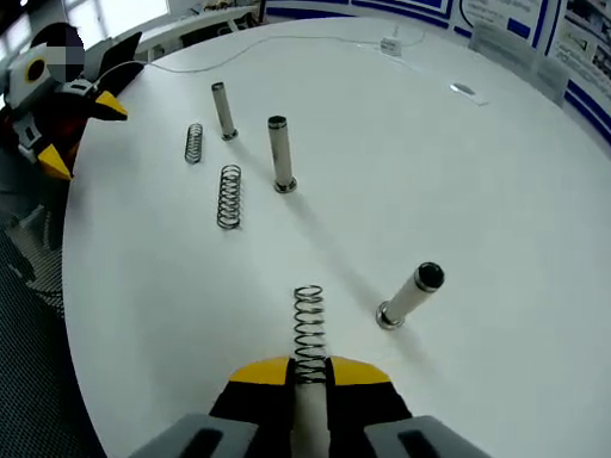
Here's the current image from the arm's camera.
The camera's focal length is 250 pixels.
Q1. Camera distance of the white table seen at (498, 184) (millimeters)?
A1. 190 mm.

Q2. Between the point at (503, 224) and the point at (296, 141), how much farther out is the latter (millimeters)?
A2. 57 mm.

Q3. Could you check if the point at (112, 334) is closer to the camera than 78 mm?
A3. No.

Q4. Can you tell if the point at (258, 333) is more than 200 mm away from the camera?
A4. No.

